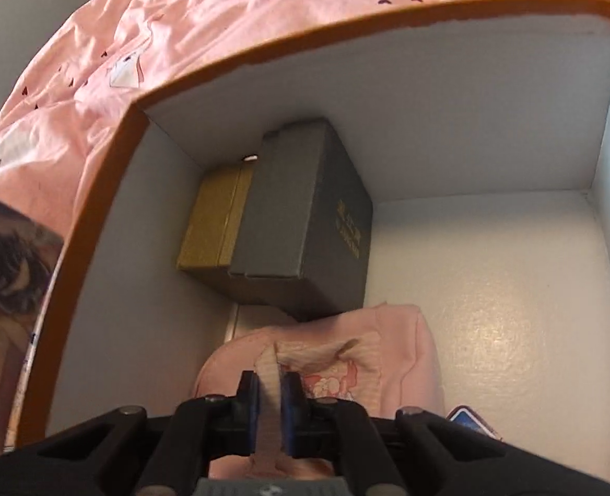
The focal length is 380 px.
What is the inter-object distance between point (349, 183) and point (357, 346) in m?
0.07

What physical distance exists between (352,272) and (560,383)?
0.356 ft

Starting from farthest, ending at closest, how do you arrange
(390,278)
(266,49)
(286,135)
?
1. (390,278)
2. (286,135)
3. (266,49)

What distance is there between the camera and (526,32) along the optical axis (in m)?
0.11

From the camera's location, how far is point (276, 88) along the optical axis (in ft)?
0.50

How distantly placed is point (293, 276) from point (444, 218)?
0.325 ft

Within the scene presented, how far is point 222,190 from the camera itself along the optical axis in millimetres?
189

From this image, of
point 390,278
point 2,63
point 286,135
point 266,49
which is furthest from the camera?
point 2,63

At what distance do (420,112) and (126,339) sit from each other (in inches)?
6.05

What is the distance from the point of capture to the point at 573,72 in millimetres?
113

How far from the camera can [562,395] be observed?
13.5 centimetres

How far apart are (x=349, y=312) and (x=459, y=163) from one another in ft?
0.29

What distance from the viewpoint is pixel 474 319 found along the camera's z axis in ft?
0.54

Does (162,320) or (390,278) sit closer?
(162,320)

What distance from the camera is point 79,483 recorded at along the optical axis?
4.8 cm

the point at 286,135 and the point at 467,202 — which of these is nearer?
the point at 286,135

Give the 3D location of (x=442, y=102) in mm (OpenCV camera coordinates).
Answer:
(56, -60, 145)

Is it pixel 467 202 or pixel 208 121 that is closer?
pixel 208 121

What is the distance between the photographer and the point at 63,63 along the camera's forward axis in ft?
1.49

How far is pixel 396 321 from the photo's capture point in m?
0.14

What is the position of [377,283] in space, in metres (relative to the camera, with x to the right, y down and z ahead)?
(0.036, 0.017, 0.192)

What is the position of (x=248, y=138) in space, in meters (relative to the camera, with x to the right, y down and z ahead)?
(-0.026, -0.052, 0.180)

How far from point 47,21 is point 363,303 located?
70.52 inches
